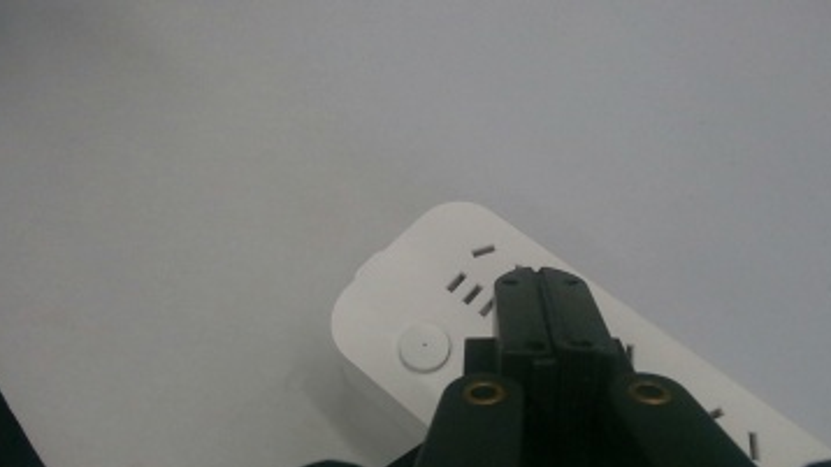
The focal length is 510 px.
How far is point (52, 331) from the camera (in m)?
0.17
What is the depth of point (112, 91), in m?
0.21
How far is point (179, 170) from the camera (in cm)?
20.1
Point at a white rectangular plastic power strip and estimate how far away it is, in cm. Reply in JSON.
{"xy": [456, 314], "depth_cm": 15.3}
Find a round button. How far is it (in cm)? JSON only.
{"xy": [425, 347], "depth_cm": 14.6}
